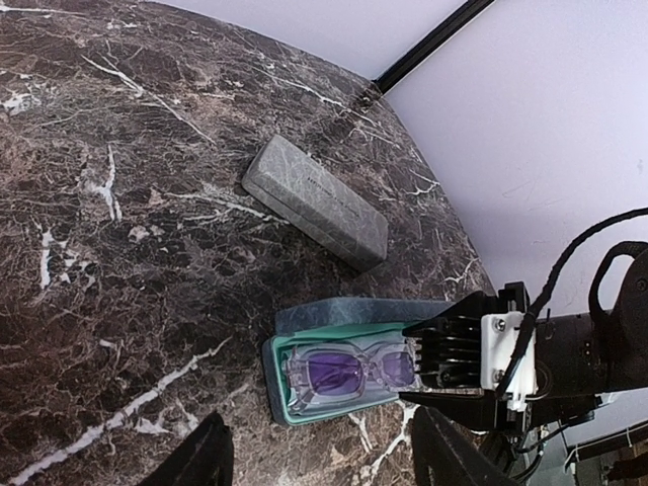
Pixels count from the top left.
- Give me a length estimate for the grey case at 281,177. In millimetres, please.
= 160
